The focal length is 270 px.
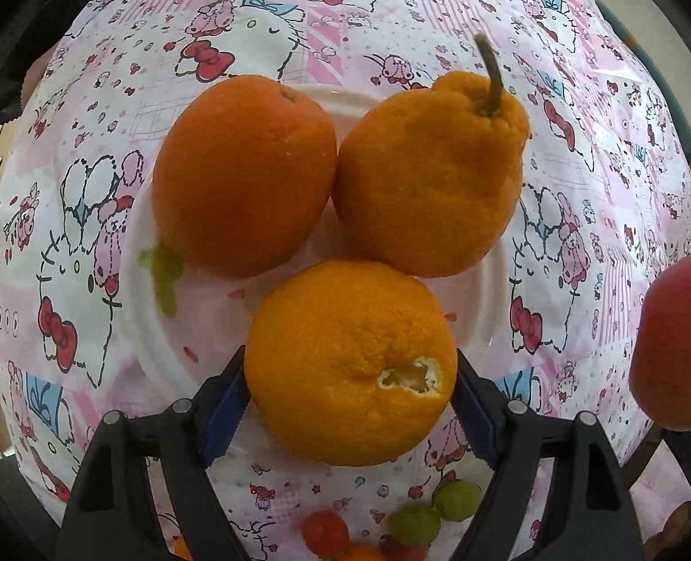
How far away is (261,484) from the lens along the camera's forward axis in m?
0.118

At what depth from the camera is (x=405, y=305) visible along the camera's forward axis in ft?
0.271

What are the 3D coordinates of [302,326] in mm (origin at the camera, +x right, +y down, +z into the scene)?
(-12, 13, 78)

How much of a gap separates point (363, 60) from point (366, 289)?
0.178 m

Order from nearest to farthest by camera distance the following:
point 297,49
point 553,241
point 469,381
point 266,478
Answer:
1. point 469,381
2. point 266,478
3. point 297,49
4. point 553,241

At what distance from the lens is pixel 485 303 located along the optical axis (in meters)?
0.140

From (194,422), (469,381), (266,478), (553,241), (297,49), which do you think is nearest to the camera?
(194,422)

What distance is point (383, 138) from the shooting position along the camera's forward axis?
0.257 ft

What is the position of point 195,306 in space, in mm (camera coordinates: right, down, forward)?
(-74, 13, 120)

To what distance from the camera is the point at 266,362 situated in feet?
0.256

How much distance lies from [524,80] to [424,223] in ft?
0.885

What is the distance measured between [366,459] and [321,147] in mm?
99

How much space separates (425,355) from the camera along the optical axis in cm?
7.8

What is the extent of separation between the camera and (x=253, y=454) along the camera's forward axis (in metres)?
0.119

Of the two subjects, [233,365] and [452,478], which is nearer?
[233,365]

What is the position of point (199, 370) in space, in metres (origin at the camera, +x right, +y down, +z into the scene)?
(-0.069, 0.042, 0.110)

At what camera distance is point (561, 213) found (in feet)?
0.573

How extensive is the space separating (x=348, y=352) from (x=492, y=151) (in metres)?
0.069

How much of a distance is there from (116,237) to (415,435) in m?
0.167

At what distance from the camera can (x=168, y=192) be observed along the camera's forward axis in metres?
0.069

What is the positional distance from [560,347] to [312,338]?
0.703 feet

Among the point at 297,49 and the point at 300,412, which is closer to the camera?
the point at 300,412
